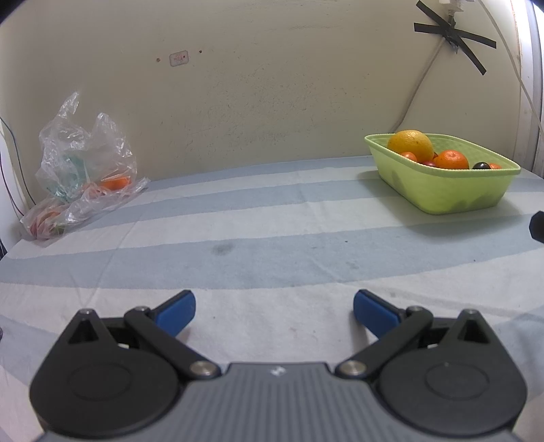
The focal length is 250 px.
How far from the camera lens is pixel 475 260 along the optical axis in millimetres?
163

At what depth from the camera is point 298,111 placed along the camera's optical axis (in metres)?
0.394

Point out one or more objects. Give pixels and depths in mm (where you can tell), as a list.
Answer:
- light green basket (452, 191): 196 mm
- orange fruit (115, 183): 376 mm
- wall (272, 85): 368 mm
- clear plastic bag (85, 162)

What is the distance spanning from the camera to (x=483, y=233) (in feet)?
0.616

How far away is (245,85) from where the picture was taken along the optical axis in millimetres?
366

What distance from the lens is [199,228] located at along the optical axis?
260mm

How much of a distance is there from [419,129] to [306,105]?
226mm

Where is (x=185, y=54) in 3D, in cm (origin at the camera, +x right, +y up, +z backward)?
(-15.4, 30.0, -32.6)

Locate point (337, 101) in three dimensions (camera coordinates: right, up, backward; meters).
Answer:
(0.102, 0.226, -0.384)

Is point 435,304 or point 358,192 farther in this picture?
point 358,192

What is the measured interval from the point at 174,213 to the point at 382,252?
0.245 metres

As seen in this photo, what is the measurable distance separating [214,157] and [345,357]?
403 mm

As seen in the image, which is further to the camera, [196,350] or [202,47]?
[202,47]

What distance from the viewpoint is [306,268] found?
0.190 m

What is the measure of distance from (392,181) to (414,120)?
0.230 m

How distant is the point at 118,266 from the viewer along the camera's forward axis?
0.723ft

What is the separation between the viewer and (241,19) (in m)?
0.298

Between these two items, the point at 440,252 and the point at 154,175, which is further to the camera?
the point at 154,175
